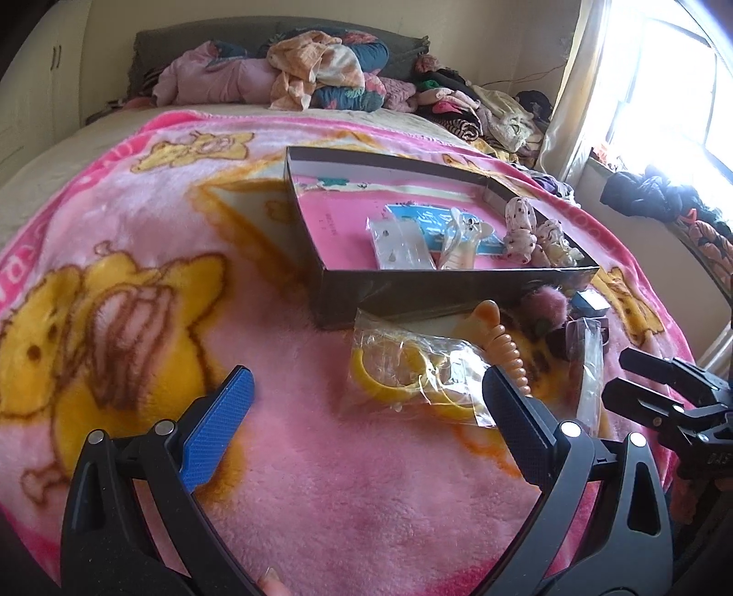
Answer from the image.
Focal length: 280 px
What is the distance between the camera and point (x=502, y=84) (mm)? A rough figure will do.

1730 millimetres.

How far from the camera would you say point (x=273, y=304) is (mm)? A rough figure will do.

154 millimetres.

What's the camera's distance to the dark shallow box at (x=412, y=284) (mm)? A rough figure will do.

143 millimetres.

